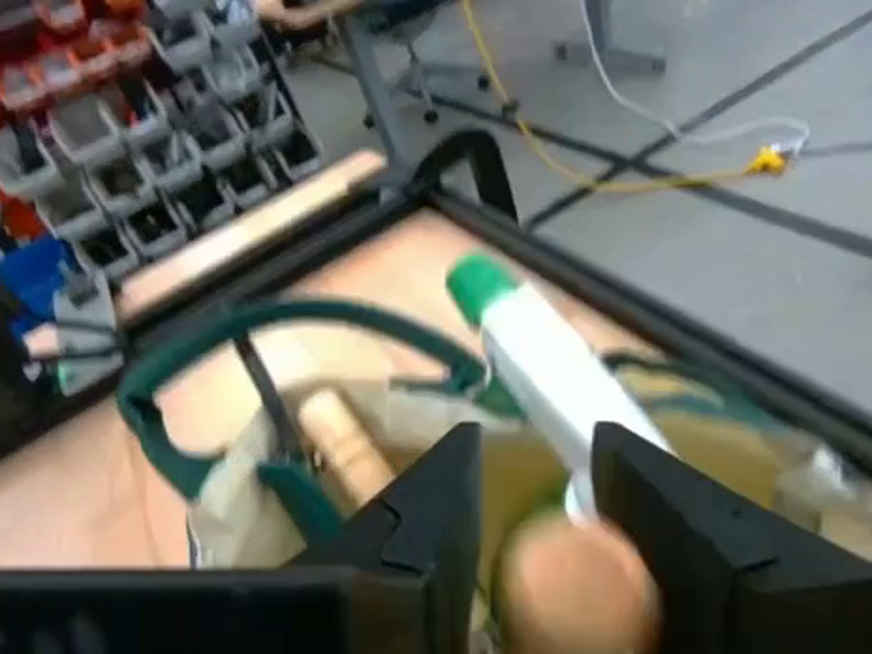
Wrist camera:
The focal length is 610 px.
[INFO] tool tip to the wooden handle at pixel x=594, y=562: 3.3 centimetres
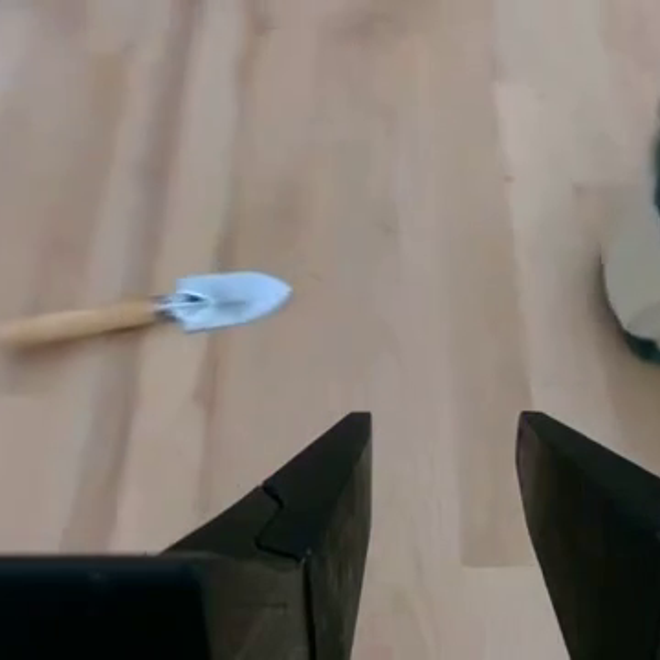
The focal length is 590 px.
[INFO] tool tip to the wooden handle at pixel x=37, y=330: 32.1 centimetres
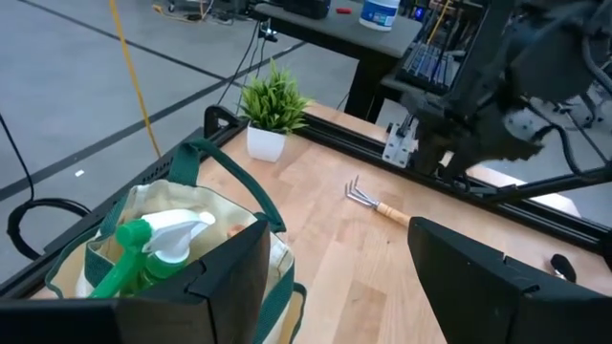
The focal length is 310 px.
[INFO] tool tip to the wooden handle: 42.9 centimetres
